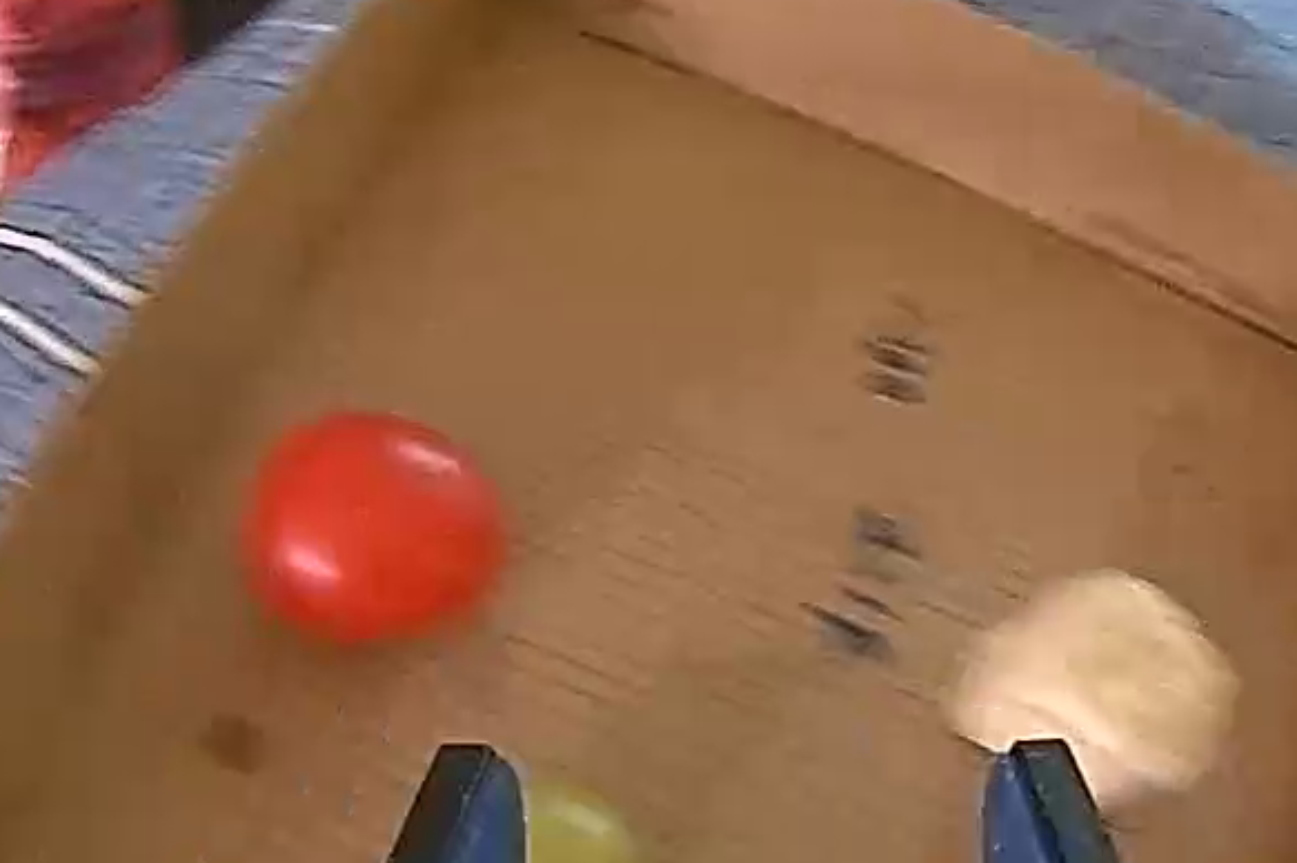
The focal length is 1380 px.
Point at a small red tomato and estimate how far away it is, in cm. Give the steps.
Position in the image: (377, 537)
Endpoints: (245, 528), (501, 528)
Size in the image = 501 − 245 = 256 px
True size ≈ 3.5 cm
Distance from the camera = focal length × true size ÷ size in the image = 1380 × 3.5 ÷ 256 = 18.9 cm
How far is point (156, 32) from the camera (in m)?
0.62
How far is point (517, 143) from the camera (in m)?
0.25
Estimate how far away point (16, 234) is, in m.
0.23
